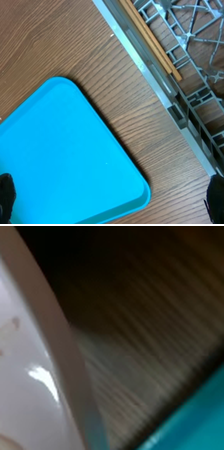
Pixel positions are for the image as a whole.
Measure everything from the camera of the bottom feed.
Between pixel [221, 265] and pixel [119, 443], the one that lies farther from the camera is pixel [119, 443].
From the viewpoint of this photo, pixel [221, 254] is 19.1 cm away.
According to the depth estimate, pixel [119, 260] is 20.7 cm from the camera.
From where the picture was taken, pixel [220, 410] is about 21.2 cm away.
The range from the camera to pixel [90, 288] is 21.7 cm.
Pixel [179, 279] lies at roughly 20.1 cm from the camera.
